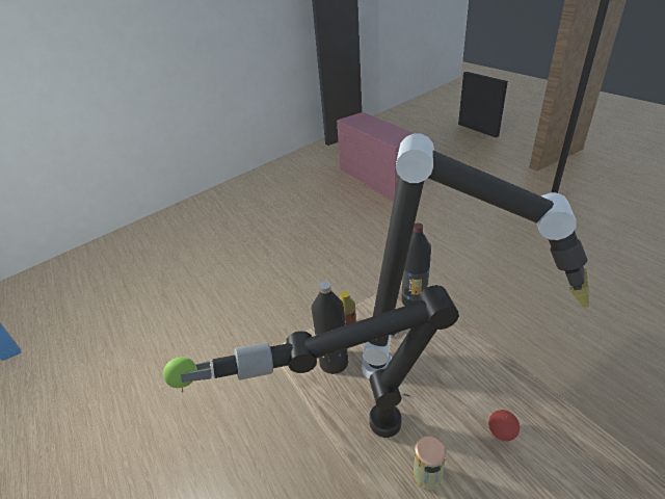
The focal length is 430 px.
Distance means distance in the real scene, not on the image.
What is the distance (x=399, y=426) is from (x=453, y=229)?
6.446ft

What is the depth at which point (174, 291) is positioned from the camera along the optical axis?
2565mm

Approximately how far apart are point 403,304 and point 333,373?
1.191ft

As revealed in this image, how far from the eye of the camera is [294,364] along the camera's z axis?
36.72 inches

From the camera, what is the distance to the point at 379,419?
1.081m

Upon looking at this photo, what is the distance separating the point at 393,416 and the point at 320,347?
0.310 m

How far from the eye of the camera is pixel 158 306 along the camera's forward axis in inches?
97.34

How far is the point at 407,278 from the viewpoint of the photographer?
1.378m

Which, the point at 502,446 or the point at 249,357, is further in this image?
the point at 502,446

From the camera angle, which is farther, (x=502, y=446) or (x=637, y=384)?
(x=637, y=384)

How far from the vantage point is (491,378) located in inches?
47.51

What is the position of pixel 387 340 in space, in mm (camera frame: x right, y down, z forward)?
(148, 246, 1161)

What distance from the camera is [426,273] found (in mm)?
1364

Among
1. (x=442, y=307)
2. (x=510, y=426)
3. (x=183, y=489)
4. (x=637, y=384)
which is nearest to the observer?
(x=442, y=307)

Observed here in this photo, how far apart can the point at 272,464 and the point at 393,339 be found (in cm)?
77.9

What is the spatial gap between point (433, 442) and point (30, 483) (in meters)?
1.680

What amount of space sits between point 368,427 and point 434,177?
676mm

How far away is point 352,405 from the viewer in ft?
3.848

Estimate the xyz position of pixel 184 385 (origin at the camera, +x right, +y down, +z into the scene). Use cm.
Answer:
(-30.0, 27.4, 86.7)

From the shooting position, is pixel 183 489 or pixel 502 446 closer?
pixel 502 446

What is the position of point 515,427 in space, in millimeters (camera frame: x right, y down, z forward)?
(440, 428, 1029)

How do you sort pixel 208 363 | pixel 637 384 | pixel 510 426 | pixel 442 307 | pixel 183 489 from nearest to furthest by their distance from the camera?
pixel 442 307 → pixel 208 363 → pixel 510 426 → pixel 183 489 → pixel 637 384

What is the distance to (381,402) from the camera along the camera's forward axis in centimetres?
100.6
